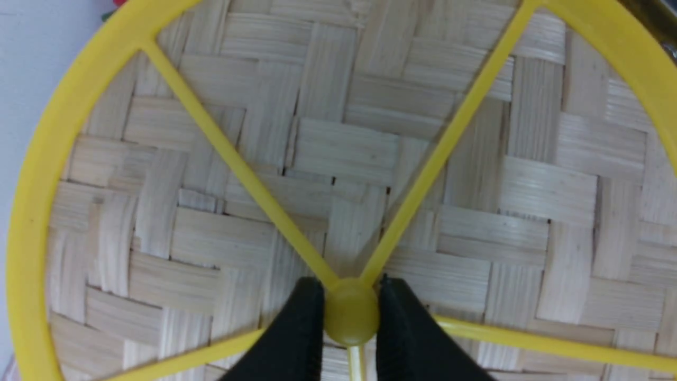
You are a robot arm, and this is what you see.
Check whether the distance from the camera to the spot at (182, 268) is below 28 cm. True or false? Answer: true
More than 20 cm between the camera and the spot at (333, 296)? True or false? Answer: false
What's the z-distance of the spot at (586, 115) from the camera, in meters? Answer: I'd estimate 0.123 m.
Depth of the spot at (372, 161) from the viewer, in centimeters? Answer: Around 11.7 cm.
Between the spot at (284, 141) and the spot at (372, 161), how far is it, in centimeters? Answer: It's about 2.2 cm.
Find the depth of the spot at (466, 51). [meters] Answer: Maybe 0.121 m.
